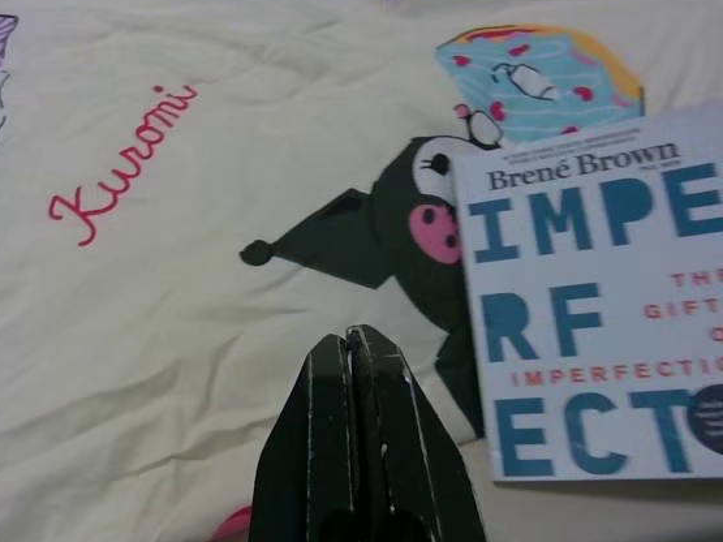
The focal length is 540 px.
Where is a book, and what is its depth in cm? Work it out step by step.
Location: (590, 231)
Edges: (589, 130), (595, 478)
Apparent span = √((595 − 589)² + (478 − 130)²) = 348 px
Actual span ≈ 19.6 cm
Depth = focal length × actual span ÷ apparent span = 540 × 19.6 ÷ 348 = 30.4 cm
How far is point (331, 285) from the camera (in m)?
0.29
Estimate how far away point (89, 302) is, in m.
0.30
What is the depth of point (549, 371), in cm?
28.4
